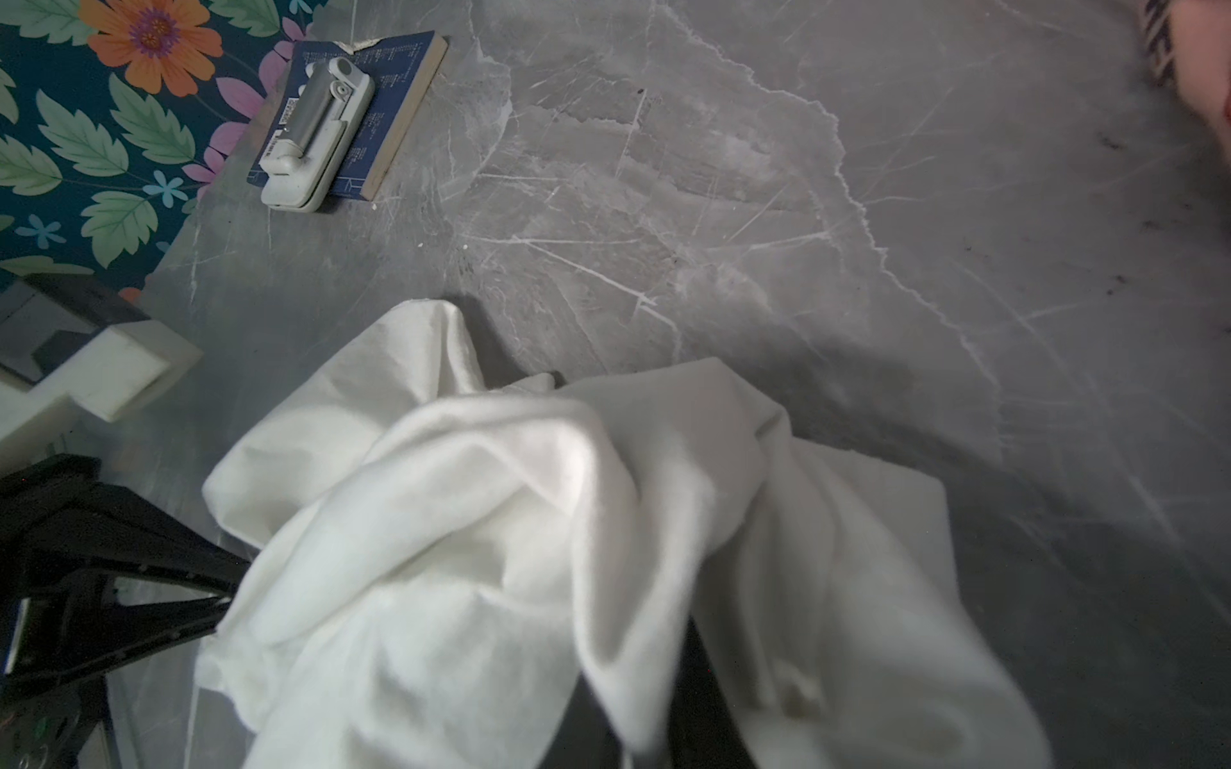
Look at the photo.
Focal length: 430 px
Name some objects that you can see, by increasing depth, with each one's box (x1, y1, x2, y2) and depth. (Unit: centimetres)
white plastic device: [260, 57, 375, 212], 30.8 cm
blue book: [247, 31, 448, 201], 32.3 cm

